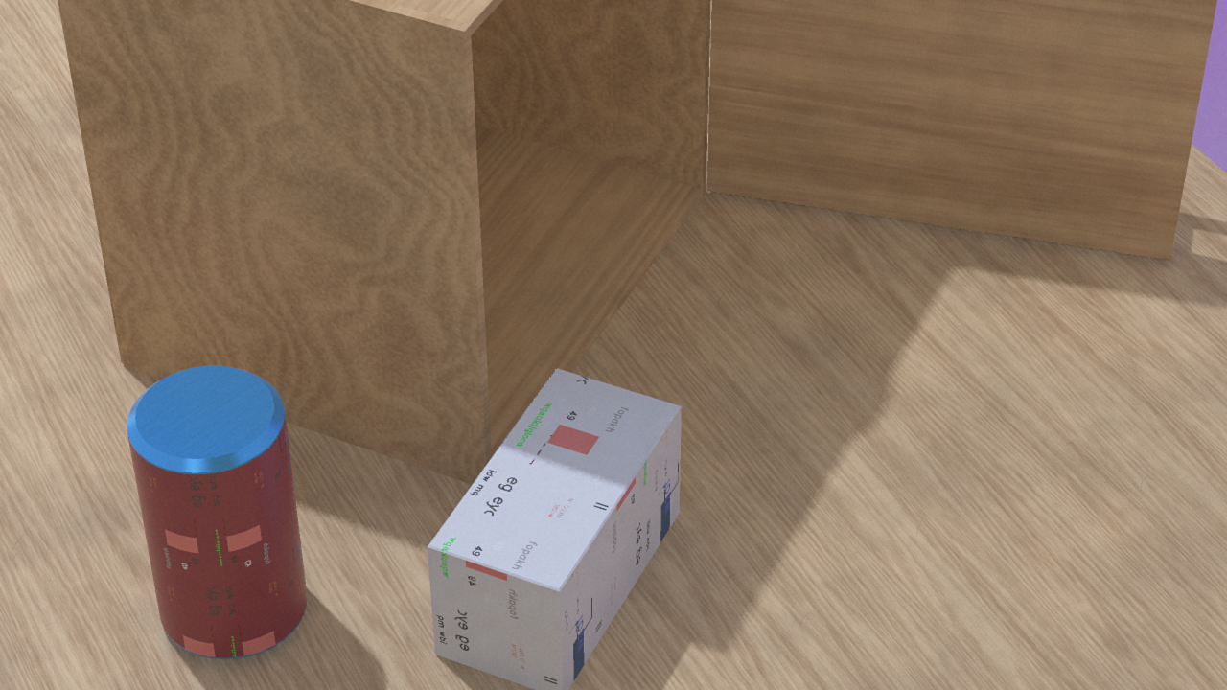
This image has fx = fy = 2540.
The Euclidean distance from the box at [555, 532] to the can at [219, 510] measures 14.3 centimeters.
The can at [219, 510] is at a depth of 106.0 centimeters.
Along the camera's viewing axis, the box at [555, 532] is 108.6 centimeters out.
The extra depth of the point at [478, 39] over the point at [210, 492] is 32.4 centimeters.
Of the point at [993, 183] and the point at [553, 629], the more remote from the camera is the point at [993, 183].
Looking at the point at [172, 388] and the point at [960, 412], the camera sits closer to the point at [172, 388].
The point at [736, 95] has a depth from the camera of 132.8 centimeters.
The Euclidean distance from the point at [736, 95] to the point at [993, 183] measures 14.1 centimeters.
